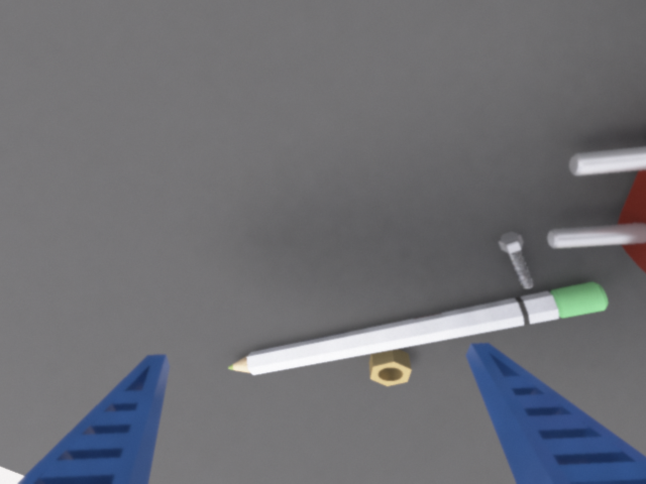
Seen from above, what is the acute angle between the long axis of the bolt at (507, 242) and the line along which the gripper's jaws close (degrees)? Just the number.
57
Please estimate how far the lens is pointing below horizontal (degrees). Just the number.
51
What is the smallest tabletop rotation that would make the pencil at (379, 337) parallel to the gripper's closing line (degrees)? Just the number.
25
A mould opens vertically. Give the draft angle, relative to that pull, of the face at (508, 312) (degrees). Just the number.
30
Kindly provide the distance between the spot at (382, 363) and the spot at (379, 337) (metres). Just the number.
0.013
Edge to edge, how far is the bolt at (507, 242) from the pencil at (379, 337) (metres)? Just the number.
0.004
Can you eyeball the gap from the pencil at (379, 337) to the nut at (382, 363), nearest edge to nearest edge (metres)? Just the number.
0.006
